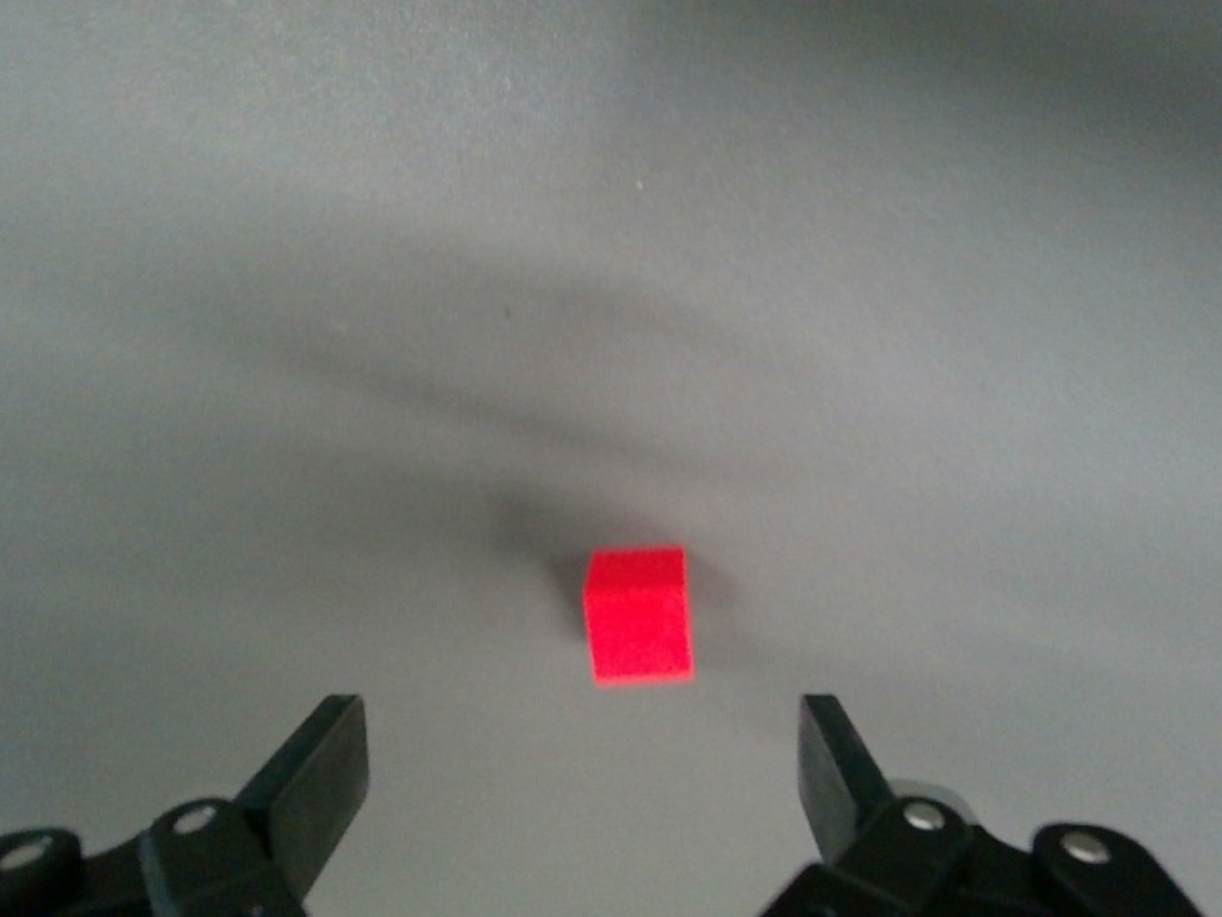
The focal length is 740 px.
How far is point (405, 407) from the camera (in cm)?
27.0
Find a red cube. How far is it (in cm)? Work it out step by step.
Location: (640, 616)
Edges: (633, 549), (642, 684)
Apparent size = √((642 − 633)² + (684 − 549)²) = 135 px
Actual size ≈ 4.9 cm
Depth = focal length × actual size ÷ apparent size = 740 × 4.9 ÷ 135 = 26.9 cm
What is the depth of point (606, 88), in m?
0.237
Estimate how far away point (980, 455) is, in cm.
26.4
